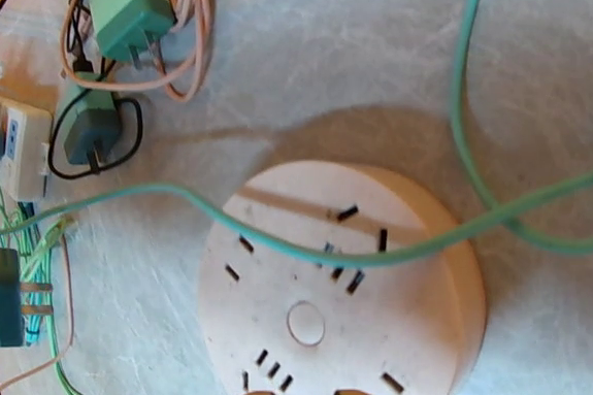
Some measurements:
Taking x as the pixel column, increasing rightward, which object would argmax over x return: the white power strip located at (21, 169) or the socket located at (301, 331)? the socket
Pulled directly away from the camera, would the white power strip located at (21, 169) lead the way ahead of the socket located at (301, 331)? yes
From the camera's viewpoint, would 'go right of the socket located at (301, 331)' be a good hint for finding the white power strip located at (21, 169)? no
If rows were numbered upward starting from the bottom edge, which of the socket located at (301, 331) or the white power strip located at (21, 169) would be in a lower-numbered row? the socket
